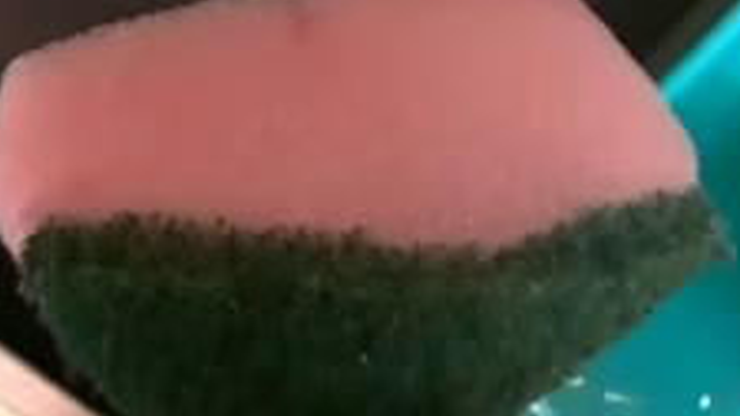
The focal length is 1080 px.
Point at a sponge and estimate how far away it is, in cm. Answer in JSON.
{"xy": [348, 199], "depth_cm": 6.8}
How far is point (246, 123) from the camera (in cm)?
7.4
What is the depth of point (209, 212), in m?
0.067
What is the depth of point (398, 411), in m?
0.068
